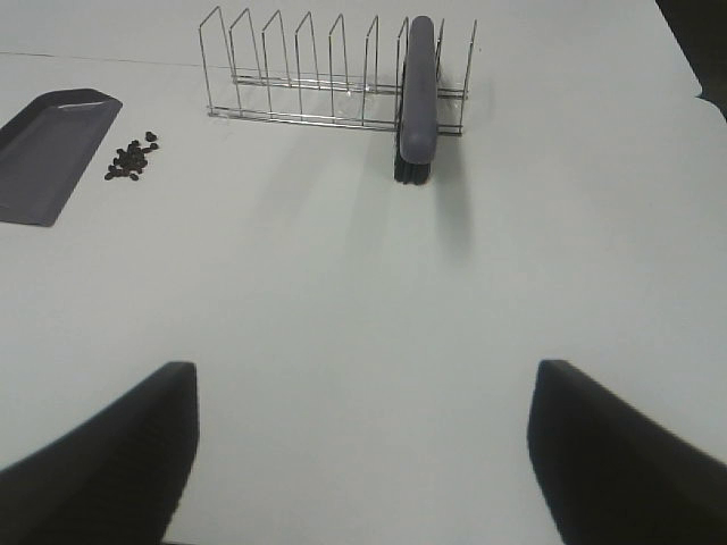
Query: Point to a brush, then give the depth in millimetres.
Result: column 418, row 97, 447 mm
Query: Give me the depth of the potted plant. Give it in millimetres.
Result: I'd need a view that shows the potted plant, and this one doesn't.
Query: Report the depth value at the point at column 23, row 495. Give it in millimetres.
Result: It's roughly 69 mm from the lens.
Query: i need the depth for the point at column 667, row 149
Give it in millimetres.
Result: Depth: 622 mm.
